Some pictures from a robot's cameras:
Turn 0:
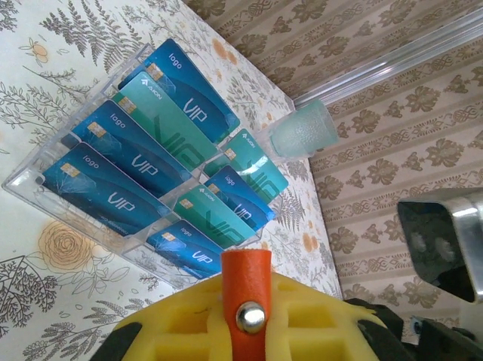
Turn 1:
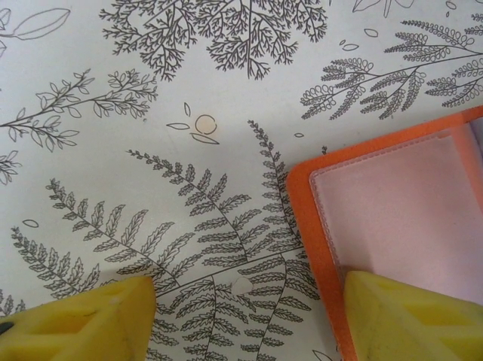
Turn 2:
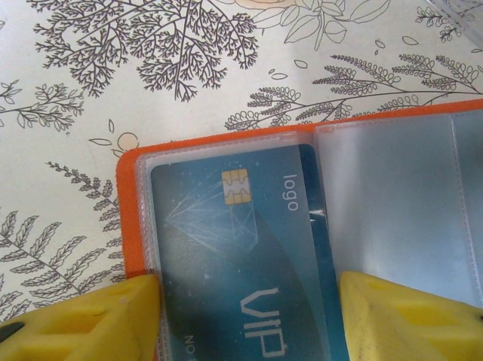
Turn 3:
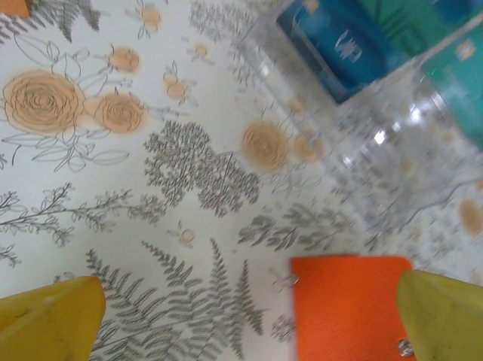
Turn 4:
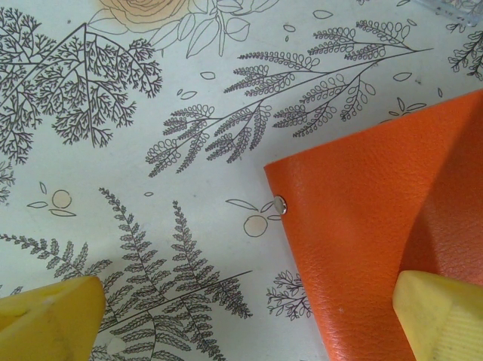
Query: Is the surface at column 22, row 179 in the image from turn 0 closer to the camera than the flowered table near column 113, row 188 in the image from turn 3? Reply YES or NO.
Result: NO
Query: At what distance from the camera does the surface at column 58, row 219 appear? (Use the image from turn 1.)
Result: 9.9 centimeters
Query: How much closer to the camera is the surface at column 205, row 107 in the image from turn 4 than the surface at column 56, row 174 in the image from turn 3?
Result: 5.7 centimeters
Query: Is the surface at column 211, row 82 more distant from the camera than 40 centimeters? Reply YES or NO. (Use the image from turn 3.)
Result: NO
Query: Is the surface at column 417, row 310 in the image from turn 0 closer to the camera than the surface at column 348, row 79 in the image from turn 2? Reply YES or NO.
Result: NO
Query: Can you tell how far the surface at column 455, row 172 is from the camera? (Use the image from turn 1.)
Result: 10.4 centimeters
